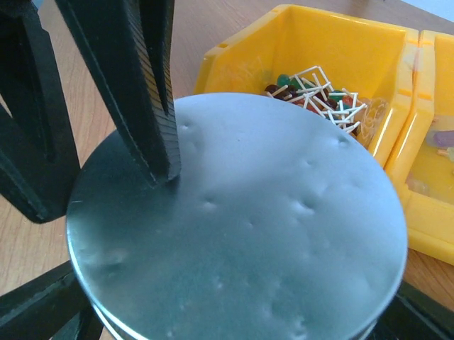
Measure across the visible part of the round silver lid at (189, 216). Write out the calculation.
Real size ≈ 7.9 cm
Opposite edges: (67, 216), (403, 216)
Size in pixels = 403 − 67 = 336 px
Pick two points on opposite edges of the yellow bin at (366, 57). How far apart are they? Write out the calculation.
Real size ≈ 12.4 cm
Opposite edges: (235, 34), (411, 102)
Size in pixels = √((411 − 235)² + (102 − 34)²) = 189 px
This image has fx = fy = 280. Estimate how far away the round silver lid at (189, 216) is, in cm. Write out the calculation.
Distance = focal length × real size / size in pixels = 280 × 7.9 / 336 = 6.6 cm
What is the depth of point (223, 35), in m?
0.405
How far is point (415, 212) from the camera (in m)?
0.142
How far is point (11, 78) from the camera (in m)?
0.079
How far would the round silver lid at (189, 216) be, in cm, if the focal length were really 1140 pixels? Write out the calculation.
Distance = focal length × real size / size in pixels = 1140 × 7.9 / 336 = 26.8 cm
